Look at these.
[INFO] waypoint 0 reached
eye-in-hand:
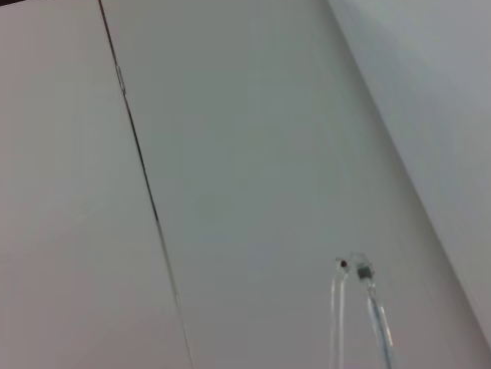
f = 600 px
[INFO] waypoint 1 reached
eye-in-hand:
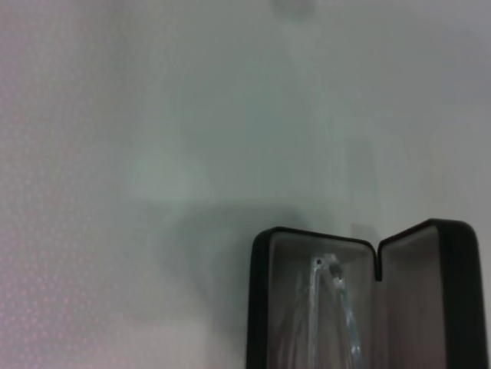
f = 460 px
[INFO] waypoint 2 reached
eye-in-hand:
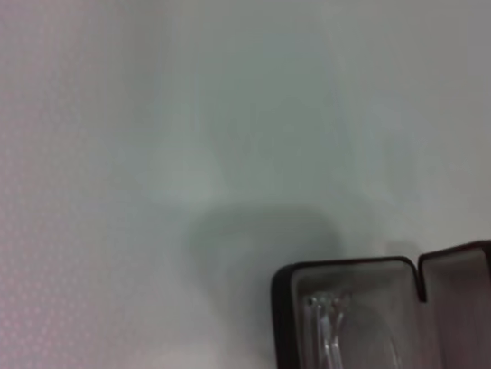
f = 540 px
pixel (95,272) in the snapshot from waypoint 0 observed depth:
771 mm
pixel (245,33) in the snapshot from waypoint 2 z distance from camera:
227 mm
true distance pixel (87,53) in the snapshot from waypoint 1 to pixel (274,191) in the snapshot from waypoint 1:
101 mm
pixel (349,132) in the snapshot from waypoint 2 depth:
238 mm
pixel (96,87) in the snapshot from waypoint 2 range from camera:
200 mm
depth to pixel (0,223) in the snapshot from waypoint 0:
797 mm
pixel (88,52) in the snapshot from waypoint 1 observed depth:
197 mm
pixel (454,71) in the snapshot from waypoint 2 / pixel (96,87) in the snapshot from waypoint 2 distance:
173 mm
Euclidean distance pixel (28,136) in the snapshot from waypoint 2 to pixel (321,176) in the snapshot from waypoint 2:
113 mm
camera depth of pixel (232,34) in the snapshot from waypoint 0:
899 mm
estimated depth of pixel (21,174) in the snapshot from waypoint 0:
819 mm
